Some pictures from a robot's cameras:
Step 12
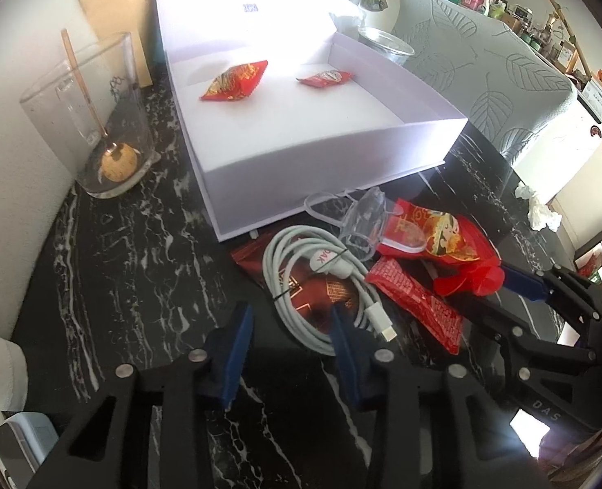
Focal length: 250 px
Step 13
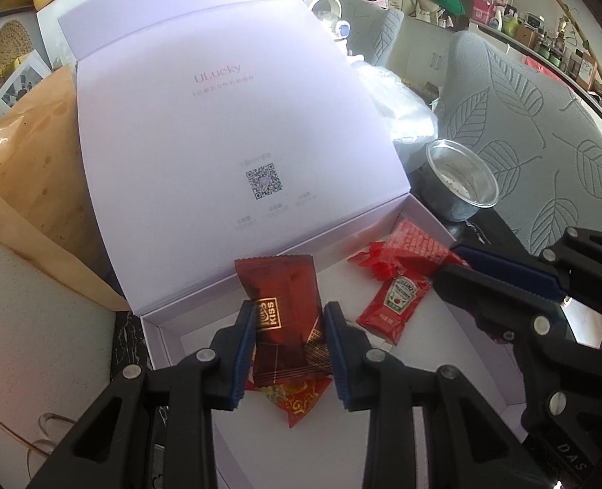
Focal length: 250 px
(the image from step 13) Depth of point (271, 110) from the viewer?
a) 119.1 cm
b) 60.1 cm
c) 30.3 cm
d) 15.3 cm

d)

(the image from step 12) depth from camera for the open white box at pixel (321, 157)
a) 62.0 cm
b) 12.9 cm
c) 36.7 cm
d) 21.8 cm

b)

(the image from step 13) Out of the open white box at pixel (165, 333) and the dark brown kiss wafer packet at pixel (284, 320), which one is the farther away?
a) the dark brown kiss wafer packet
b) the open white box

b)

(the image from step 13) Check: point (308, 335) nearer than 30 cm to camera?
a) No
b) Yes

b)

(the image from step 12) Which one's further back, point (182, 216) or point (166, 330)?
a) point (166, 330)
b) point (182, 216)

b)

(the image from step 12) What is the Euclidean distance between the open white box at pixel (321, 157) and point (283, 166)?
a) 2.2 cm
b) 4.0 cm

a)

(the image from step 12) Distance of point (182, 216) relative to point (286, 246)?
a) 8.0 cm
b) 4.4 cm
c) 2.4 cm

a)

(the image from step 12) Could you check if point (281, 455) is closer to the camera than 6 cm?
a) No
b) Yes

a)

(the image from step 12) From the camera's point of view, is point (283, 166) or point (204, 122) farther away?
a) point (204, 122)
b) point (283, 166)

a)

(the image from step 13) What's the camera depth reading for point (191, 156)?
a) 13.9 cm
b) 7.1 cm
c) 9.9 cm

a)

